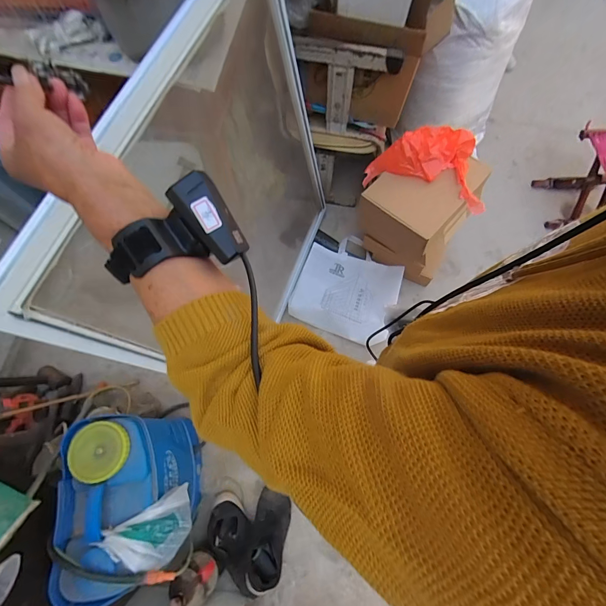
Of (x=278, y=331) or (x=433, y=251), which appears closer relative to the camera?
(x=278, y=331)

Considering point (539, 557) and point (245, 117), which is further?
point (245, 117)

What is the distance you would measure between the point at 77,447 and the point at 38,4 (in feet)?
3.261

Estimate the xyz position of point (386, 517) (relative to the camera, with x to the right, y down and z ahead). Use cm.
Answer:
(3.0, 7.8, 11.7)

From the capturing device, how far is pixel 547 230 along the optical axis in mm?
1404

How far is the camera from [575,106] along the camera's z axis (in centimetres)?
154.2

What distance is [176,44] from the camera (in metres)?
0.508

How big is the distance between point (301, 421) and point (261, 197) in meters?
1.182

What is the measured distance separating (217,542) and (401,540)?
1101 millimetres

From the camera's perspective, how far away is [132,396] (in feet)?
3.794

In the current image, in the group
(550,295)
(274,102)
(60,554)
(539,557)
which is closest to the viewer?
(539,557)

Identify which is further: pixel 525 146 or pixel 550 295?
pixel 525 146

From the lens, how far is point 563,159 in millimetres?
1473

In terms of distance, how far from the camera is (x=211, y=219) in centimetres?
24.4

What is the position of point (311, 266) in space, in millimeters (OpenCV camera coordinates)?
(34, -146, 1293)

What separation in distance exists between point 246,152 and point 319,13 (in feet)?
1.366

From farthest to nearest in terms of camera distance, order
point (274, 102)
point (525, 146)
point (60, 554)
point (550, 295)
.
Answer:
point (525, 146) > point (274, 102) > point (60, 554) > point (550, 295)

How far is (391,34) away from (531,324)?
40.45 inches

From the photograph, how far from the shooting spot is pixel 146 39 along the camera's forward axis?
2.218 feet

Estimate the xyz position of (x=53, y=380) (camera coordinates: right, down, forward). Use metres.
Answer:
(-0.887, 0.277, 1.147)

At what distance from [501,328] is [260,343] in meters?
0.154

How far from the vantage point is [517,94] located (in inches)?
62.83

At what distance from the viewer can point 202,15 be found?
0.536 metres
